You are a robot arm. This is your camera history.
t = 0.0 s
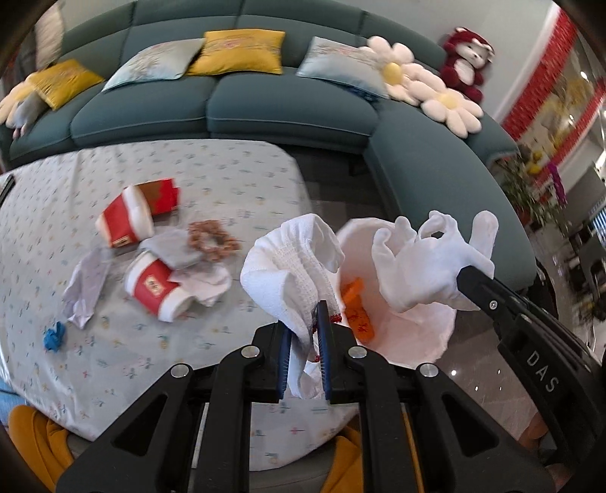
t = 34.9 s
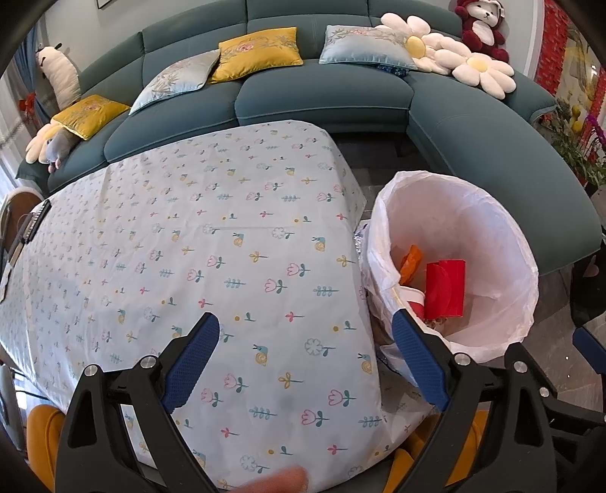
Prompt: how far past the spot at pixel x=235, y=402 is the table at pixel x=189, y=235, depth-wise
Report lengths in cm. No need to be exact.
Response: Approximately 11 centimeters.

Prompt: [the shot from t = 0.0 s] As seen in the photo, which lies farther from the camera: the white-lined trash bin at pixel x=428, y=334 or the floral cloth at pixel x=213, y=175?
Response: The floral cloth is the farther one.

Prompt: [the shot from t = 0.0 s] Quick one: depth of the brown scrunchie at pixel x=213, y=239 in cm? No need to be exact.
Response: That's 31 centimeters.

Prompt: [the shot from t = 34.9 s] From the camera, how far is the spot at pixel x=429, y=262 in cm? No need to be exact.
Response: About 39 centimeters.

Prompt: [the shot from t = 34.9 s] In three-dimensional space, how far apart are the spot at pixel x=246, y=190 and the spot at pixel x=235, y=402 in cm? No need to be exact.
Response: It comes to 27 centimeters.

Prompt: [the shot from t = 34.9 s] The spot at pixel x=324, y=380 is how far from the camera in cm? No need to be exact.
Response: I'd say 18 centimeters.

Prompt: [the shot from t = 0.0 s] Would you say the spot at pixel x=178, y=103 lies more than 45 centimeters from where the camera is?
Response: Yes.

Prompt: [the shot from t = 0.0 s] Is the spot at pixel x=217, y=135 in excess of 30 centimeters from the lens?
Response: Yes.

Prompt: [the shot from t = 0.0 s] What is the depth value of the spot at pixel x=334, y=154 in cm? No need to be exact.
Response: About 123 centimeters.

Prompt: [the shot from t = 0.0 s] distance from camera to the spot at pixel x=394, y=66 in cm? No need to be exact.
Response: Its depth is about 102 centimeters.

